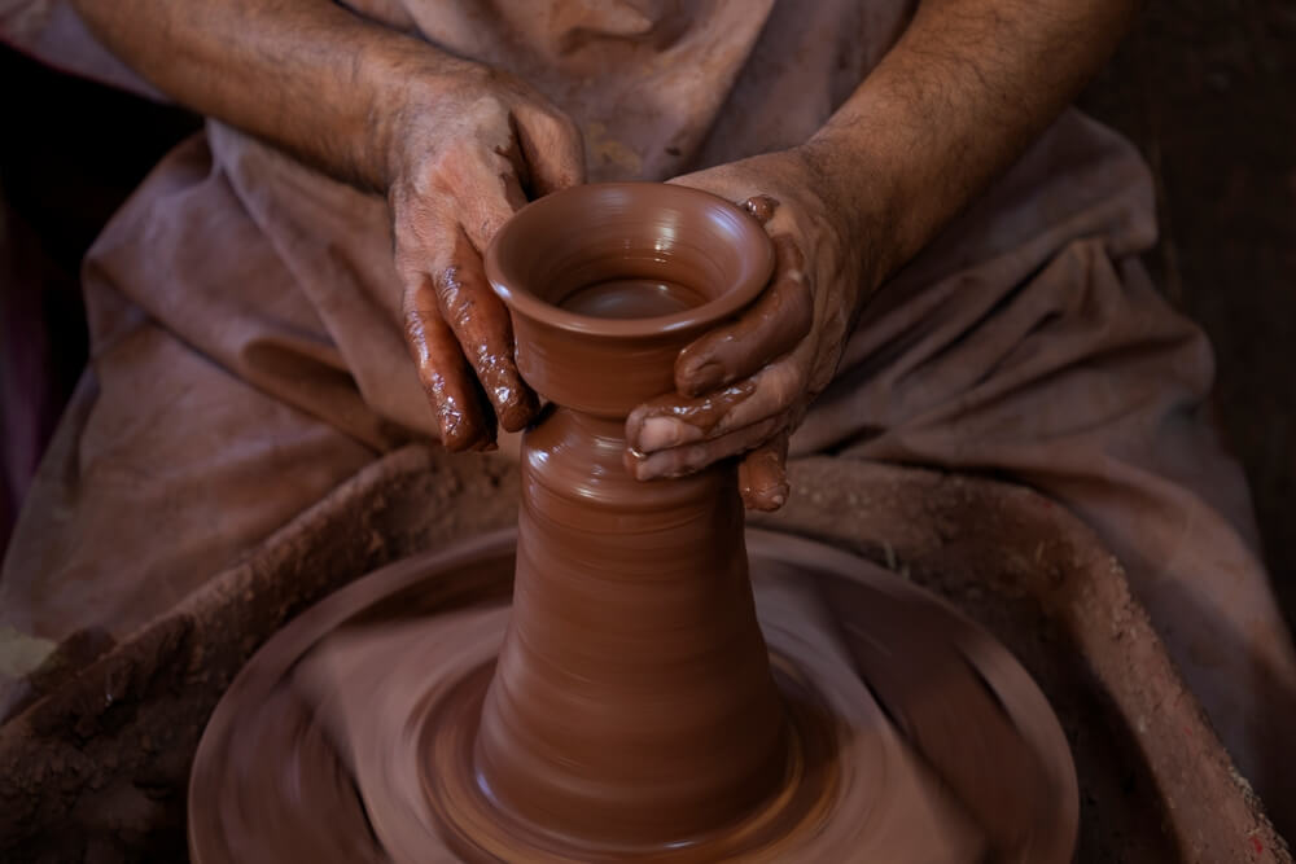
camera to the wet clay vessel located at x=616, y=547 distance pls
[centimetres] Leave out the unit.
94
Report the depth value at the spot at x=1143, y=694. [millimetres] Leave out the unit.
1104
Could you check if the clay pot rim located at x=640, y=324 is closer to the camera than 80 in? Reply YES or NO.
YES
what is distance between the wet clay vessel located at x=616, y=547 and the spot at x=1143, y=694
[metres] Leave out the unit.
0.31
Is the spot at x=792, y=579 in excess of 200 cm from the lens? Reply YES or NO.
NO
